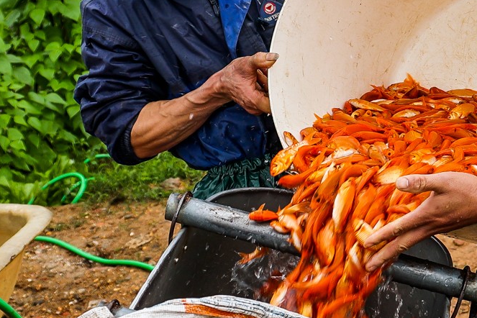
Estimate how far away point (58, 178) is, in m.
5.516
